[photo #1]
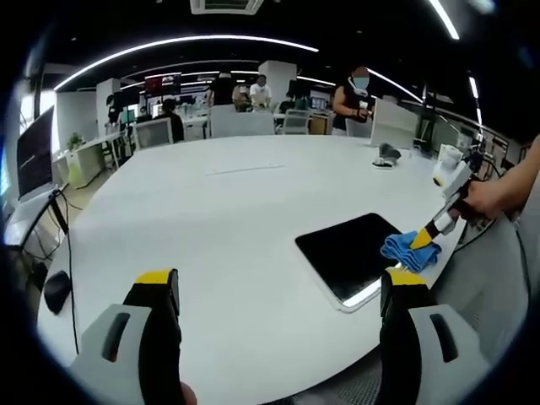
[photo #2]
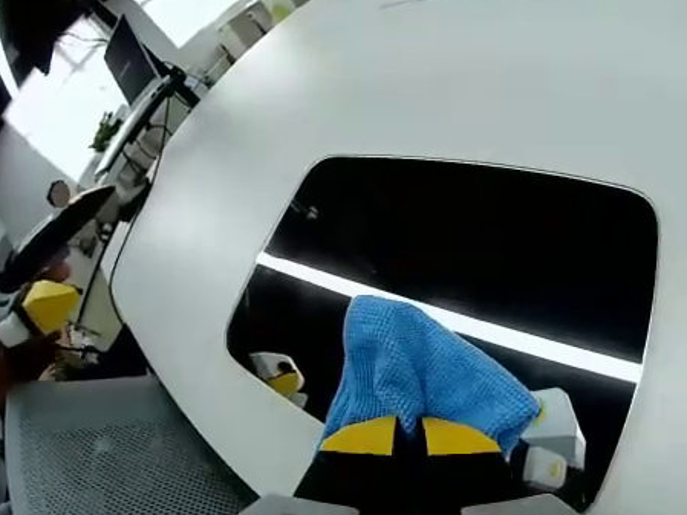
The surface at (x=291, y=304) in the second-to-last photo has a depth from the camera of 21.3cm.
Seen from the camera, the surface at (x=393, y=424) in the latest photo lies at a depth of 9.3cm.
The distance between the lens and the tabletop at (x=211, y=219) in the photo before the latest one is 37.3cm.
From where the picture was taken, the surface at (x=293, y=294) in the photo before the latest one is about 22.8cm away.
